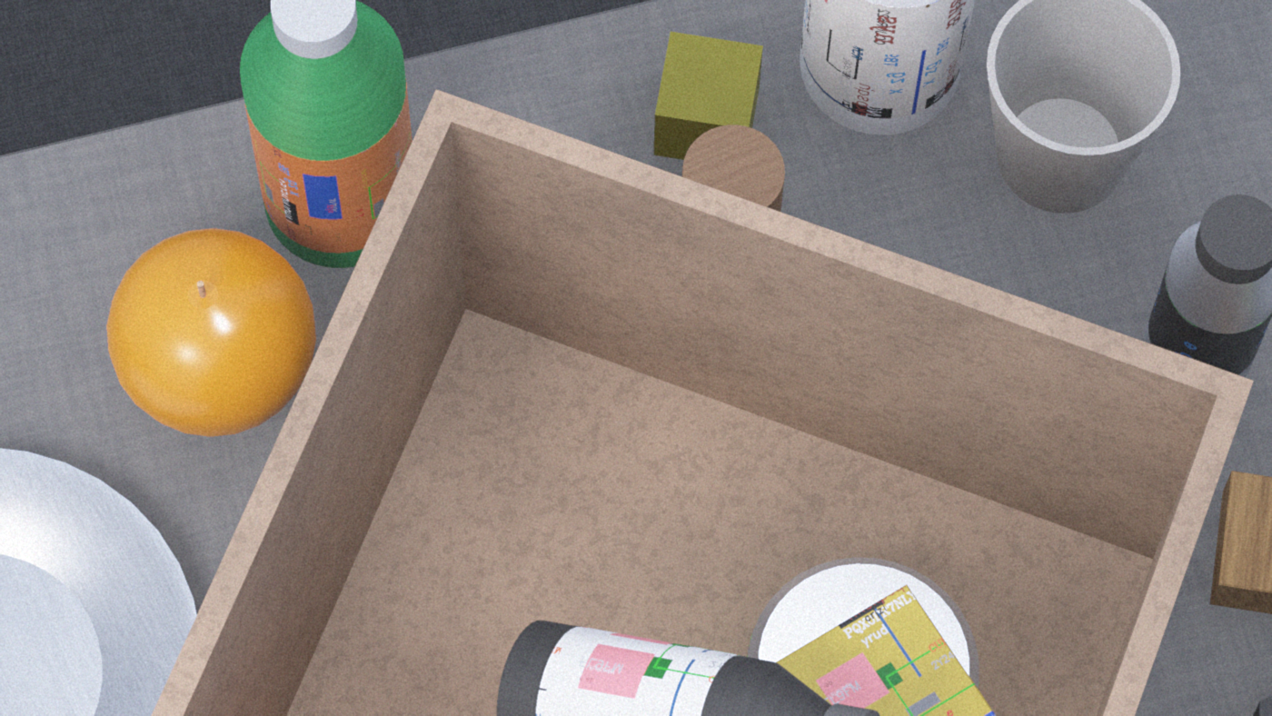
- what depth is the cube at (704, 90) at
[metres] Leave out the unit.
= 1.52
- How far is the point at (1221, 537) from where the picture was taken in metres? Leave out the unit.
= 1.48
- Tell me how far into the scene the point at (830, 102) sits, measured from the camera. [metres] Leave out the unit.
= 1.55
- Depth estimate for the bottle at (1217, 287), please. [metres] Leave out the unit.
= 1.43
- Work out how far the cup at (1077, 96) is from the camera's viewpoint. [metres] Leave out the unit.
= 1.55
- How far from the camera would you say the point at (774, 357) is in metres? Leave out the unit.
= 1.45
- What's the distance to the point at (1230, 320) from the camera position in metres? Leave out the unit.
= 1.44
